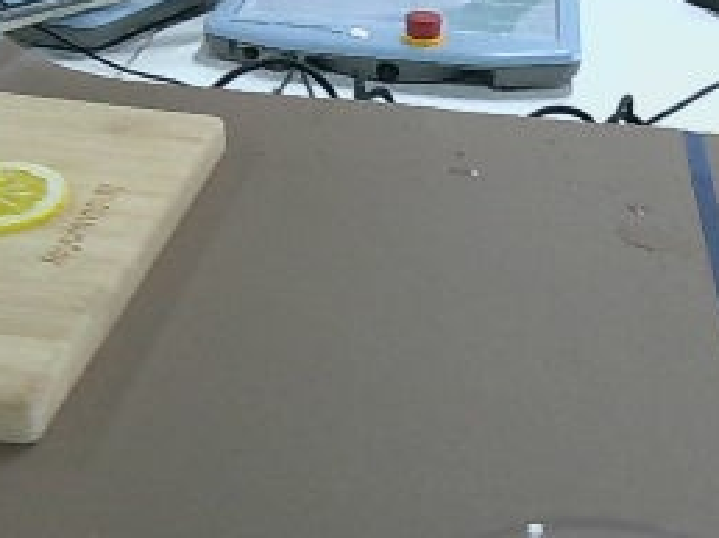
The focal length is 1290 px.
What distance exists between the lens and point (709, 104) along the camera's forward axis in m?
0.984

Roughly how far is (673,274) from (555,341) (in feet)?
0.261

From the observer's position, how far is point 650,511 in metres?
0.404

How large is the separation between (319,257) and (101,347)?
10.4 centimetres

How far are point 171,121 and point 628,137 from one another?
23.4cm

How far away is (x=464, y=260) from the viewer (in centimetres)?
54.0

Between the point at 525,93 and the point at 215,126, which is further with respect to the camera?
the point at 525,93

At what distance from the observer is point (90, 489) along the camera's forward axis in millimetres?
406

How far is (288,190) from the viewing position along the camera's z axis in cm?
59.1

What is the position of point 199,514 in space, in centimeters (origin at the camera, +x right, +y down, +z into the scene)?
(-4.8, 7.3, 39.7)

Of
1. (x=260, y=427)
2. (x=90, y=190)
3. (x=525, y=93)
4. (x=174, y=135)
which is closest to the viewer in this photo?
(x=260, y=427)

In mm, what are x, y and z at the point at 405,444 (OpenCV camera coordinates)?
(15, 58, 430)

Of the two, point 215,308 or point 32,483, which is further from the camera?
point 215,308

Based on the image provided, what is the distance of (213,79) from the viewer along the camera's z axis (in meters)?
0.984

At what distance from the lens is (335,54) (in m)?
0.985

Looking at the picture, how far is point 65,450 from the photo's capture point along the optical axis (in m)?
0.422

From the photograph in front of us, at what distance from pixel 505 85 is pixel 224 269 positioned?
1.665 feet

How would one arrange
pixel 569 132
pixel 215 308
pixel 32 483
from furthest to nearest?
pixel 569 132
pixel 215 308
pixel 32 483

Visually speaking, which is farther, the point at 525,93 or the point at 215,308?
the point at 525,93

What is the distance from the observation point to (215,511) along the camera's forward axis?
1.307ft

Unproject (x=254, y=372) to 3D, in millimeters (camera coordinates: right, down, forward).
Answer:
(-37, 36, 463)

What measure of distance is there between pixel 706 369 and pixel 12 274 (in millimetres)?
257

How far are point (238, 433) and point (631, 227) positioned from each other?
227 millimetres
